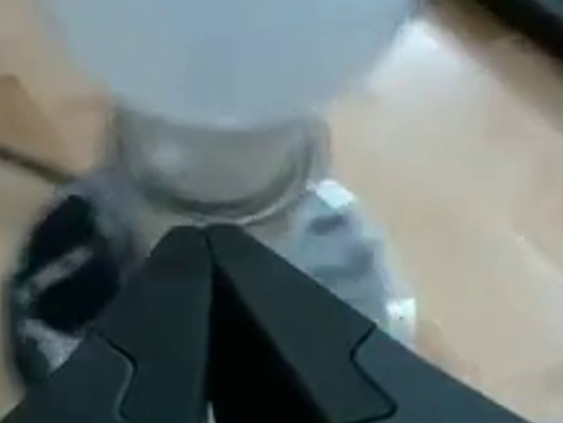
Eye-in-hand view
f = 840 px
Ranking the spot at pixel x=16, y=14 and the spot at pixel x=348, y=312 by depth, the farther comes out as the spot at pixel x=16, y=14.
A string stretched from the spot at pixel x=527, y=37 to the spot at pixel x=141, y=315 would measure 10 inches.
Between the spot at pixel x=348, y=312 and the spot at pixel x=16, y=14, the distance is 9 inches.
